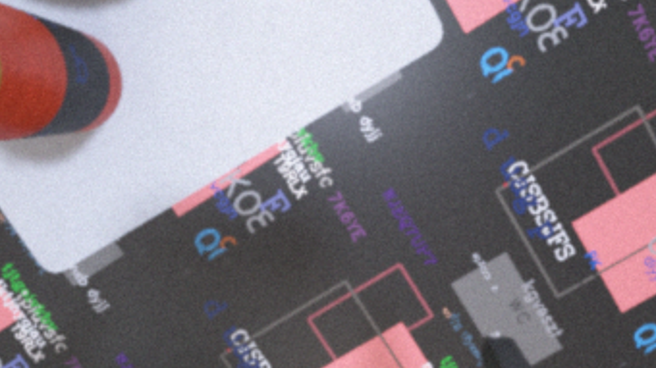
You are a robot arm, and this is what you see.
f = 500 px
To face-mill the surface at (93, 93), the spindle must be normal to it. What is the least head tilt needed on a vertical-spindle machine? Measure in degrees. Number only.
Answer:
90
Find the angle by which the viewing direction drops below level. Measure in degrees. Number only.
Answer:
81
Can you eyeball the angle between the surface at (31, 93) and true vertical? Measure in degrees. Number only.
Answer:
27
